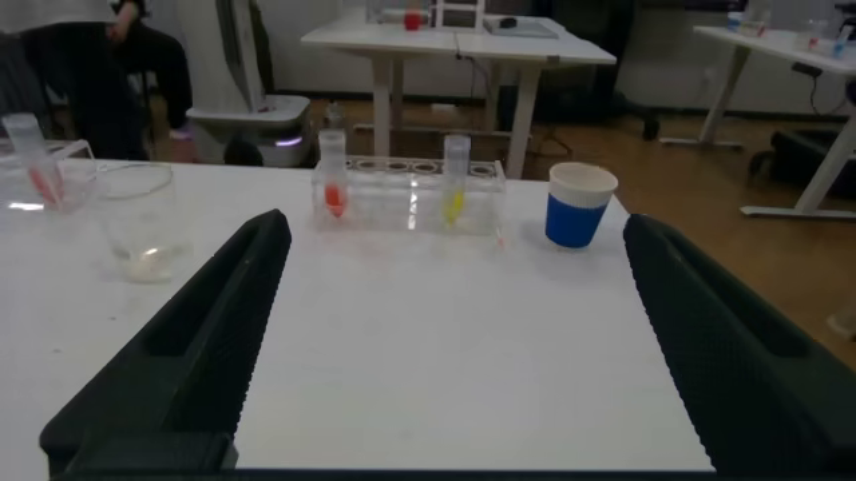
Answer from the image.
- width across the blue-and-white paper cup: 2.6 in.
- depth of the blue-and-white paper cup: 20.6 in.
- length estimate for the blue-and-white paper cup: 4.1 in.
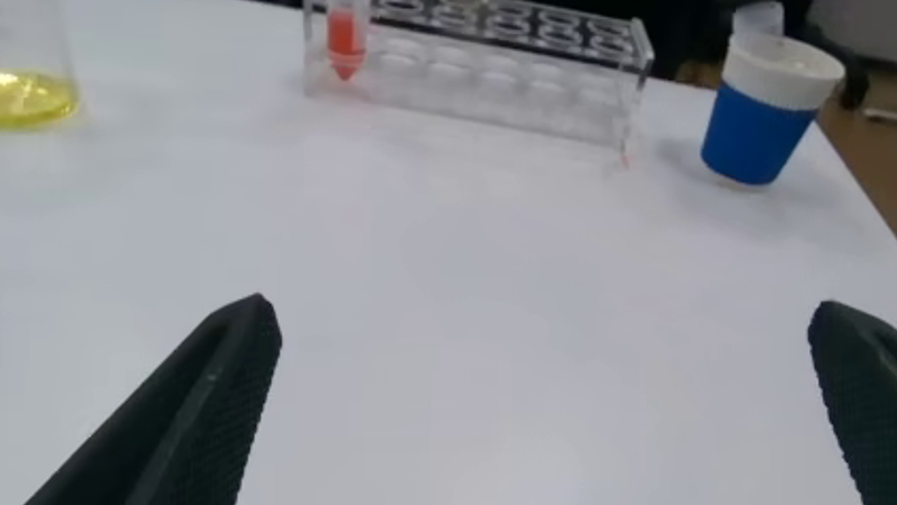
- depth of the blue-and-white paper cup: 17.3 in.
